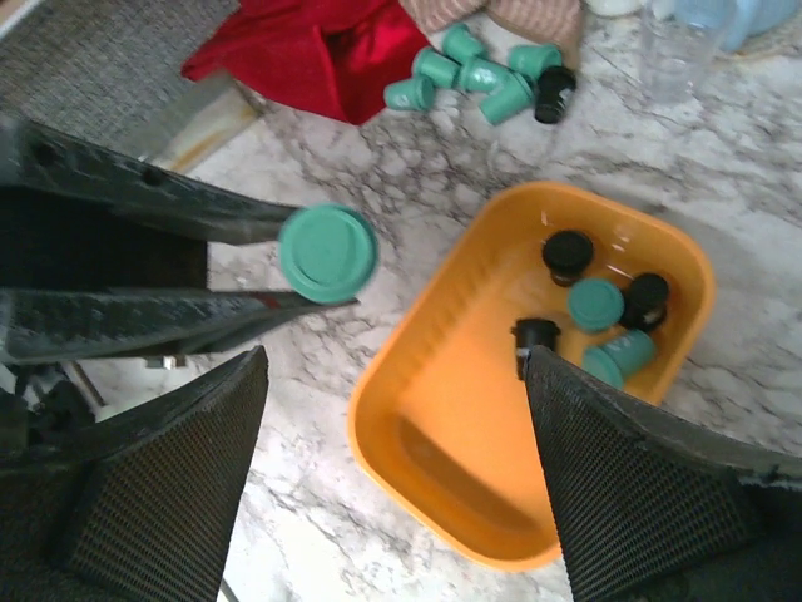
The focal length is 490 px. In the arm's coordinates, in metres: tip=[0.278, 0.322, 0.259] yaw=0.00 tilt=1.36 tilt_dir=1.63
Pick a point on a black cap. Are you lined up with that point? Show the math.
Black cap: pixel (569, 247)
Spot straight below the gripper: (494, 473)
Error right in the picture ≈ 0.074 m
Error up in the picture ≈ 0.145 m
Picture right, in the arm's axes = (cos(yaw), sin(yaw)) = (cos(0.00), sin(0.00)) = (1.000, 0.000)
Picture up, in the arm's axes = (-sin(yaw), cos(yaw)) = (0.000, 1.000)
Move = error right × picture right + error up × picture up = 0.074 × (1.000, 0.000) + 0.145 × (0.000, 1.000) = (0.074, 0.145) m
New position = tip + move = (0.278, 0.322) + (0.074, 0.145) = (0.352, 0.467) m
Length of the move = √(0.074² + 0.145²) = 0.163 m
Lined up (within 0.02 m)? 0.163 ≥ 0.02, so no
